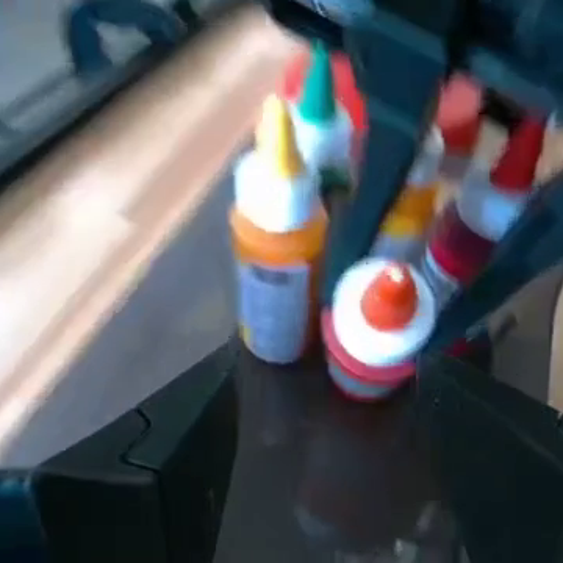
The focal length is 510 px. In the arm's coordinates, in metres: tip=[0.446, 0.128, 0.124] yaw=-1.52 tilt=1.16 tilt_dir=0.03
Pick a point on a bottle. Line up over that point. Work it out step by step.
Bottle: pixel (279, 219)
Going straight down, the gripper lands at: (310, 555)
Error right in the picture: about -0.014 m
Error up in the picture: about 0.073 m
Picture right, in the arm's axes = (cos(yaw), sin(yaw)) = (cos(-1.52), sin(-1.52)) = (0.051, -0.999)
Picture up, in the arm's axes = (-sin(yaw), cos(yaw)) = (0.999, 0.051)
Move = error right * picture right + error up * picture up = -0.014 * (0.051, -0.999) + 0.073 * (0.999, 0.051) = (0.072, 0.018) m
Goal = tip + move = (0.446, 0.128) + (0.072, 0.018) = (0.518, 0.146) m
Length of the move = sqrt(0.072^2 + 0.018^2) = 0.074 m
Already lined up (within 0.02 m)? 0.074 >= 0.02, so no
